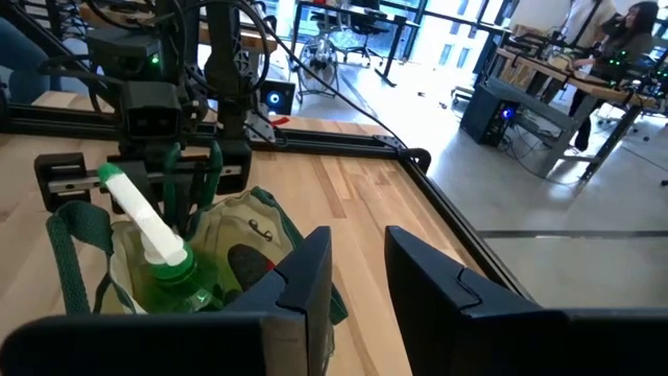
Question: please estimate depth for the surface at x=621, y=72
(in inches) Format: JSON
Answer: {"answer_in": 108.4}

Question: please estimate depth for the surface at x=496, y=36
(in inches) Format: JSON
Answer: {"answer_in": 144.5}

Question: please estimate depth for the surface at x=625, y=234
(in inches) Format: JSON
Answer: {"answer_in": 98.0}

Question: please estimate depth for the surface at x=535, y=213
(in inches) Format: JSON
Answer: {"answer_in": 96.6}

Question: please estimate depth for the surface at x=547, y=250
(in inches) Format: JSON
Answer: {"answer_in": 82.9}

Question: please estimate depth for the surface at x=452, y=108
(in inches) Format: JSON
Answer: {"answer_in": 158.8}

